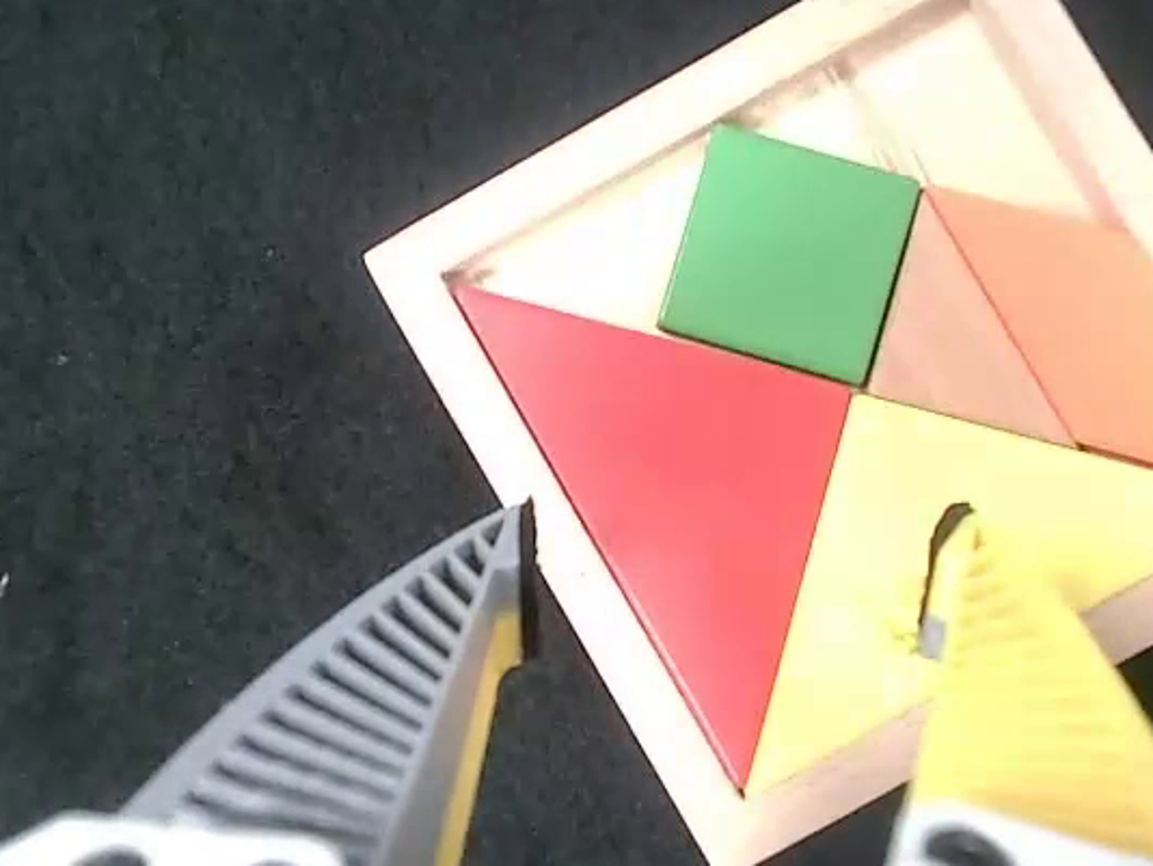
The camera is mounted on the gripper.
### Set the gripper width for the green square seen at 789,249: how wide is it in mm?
35 mm

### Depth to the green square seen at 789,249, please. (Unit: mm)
161 mm

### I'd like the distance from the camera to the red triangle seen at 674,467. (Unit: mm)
162 mm

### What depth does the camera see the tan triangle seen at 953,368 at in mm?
160 mm

